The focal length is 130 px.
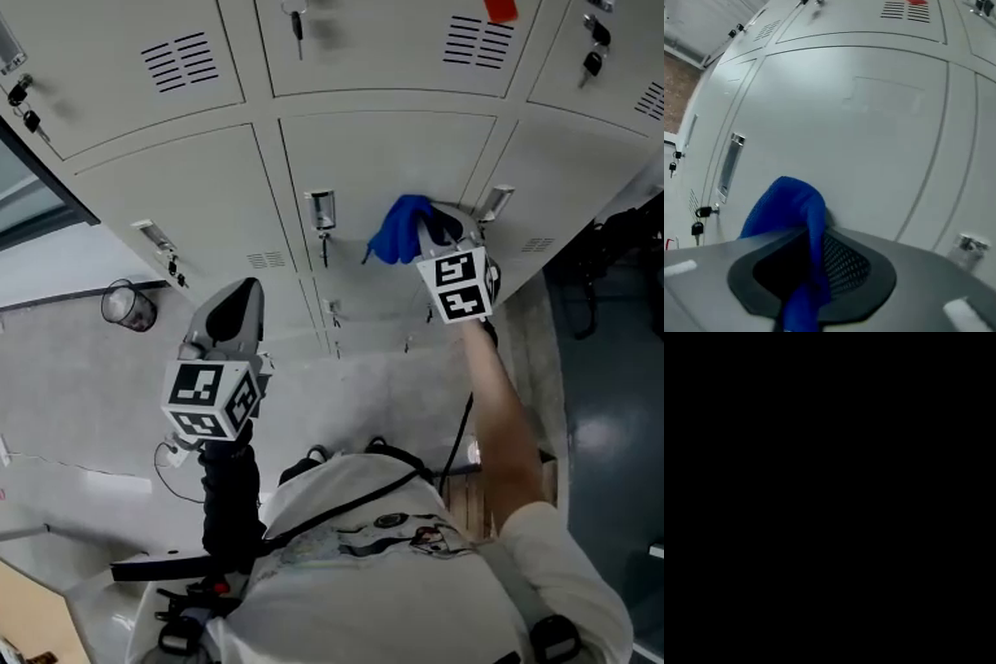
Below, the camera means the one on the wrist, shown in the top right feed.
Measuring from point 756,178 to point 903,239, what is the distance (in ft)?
0.52

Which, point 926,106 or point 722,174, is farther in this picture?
point 722,174

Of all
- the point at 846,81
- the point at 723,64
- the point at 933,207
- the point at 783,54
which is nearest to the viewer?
the point at 933,207

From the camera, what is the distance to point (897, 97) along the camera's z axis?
10.1 cm

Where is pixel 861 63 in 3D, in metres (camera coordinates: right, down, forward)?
(0.035, -0.105, 0.114)

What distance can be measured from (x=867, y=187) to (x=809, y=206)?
4.9 centimetres

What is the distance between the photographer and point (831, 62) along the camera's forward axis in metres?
0.13

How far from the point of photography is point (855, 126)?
0.11 meters

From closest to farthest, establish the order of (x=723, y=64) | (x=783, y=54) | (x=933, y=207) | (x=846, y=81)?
(x=933, y=207) → (x=846, y=81) → (x=783, y=54) → (x=723, y=64)

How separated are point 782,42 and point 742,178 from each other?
232mm

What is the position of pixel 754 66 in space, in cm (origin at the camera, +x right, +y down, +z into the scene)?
(-13.4, -18.3, 18.0)

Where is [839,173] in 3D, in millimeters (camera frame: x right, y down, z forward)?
(8, 7, 111)

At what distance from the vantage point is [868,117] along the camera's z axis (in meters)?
0.11

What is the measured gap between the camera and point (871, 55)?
0.11 metres

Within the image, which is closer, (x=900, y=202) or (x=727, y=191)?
(x=900, y=202)

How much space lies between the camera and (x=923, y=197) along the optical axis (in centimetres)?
8.8

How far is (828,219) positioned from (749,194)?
0.342ft

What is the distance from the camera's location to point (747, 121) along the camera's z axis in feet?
0.53

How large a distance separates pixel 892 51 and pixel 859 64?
3.9 cm

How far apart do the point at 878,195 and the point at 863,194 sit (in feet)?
0.04

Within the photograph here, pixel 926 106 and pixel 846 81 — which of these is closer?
pixel 926 106

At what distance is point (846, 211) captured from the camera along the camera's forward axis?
0.10 m

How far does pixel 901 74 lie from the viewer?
3.95 inches
